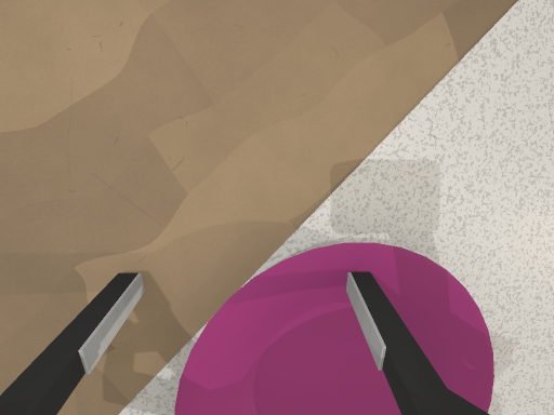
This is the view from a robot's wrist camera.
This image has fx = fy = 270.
What's the distance to the spot at pixel 258,240 from the camera position, in cm? 12.1 cm
which one is more distant the spot at pixel 239,69 or the spot at pixel 463,176 the spot at pixel 463,176
How far is it from the spot at pixel 527,81 over to the plate near 321,343, in cm? 15.9 cm
The spot at pixel 239,69 from the spot at pixel 258,240, distance, in cm? 7.2 cm
How far does the camera sit from the plate near 321,343, in cm? 12.7 cm
The spot at pixel 111,0 is less than 4 cm from camera, true? Yes or no? no
